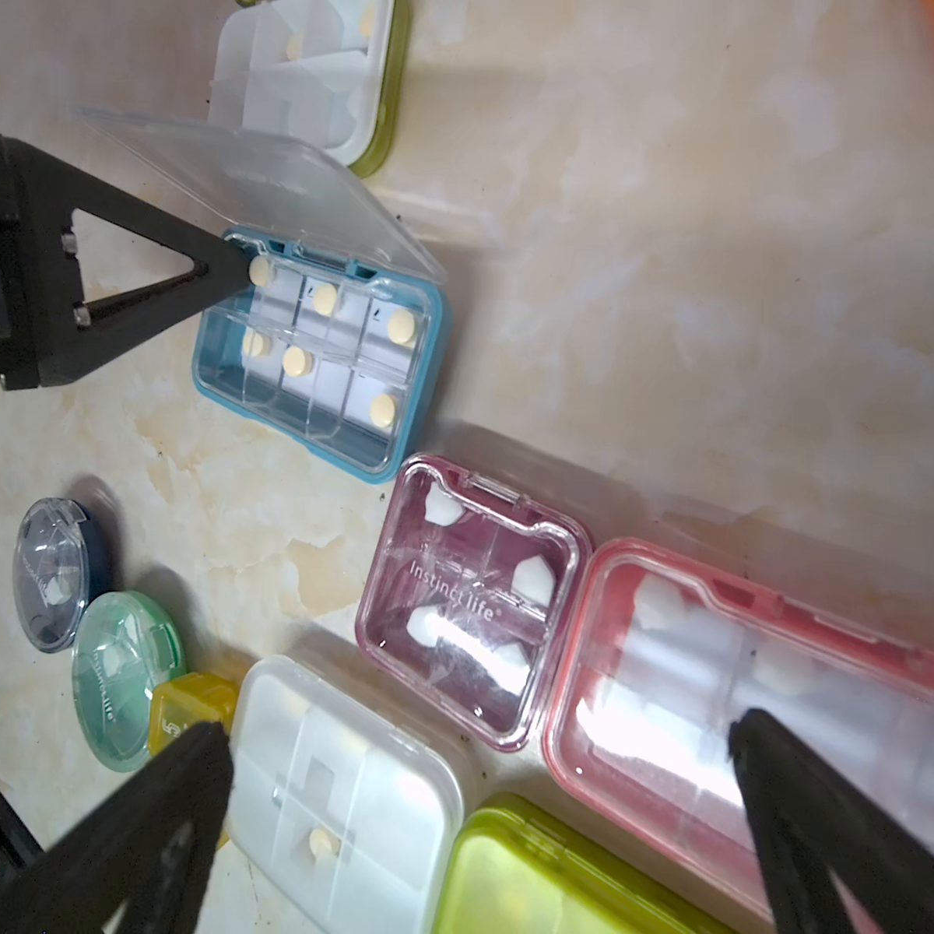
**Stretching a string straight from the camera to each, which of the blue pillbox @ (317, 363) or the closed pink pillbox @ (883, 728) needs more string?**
The blue pillbox

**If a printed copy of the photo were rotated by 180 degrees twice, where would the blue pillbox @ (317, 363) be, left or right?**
Left

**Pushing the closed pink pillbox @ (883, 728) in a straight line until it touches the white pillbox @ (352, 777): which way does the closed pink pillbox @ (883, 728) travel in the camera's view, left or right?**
Left

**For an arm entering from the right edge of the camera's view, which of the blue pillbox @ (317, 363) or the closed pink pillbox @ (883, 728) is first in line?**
The closed pink pillbox

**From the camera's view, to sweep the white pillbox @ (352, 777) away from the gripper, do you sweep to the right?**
No

